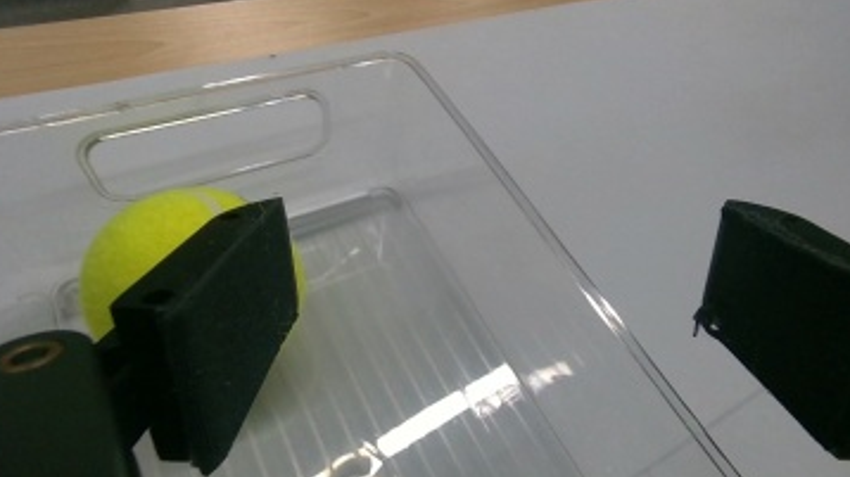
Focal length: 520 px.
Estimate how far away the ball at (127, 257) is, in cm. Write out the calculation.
True size ≈ 5.0 cm
Edge pixels: (81, 302), (201, 187)
Apparent size = √((201 - 81)² + (302 - 187)²) = 166 px
Distance from the camera = focal length · true size / apparent size = 520 · 5.0 / 166 = 15.7 cm
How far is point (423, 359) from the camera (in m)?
0.21
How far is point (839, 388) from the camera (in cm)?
7.1
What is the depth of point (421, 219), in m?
0.25
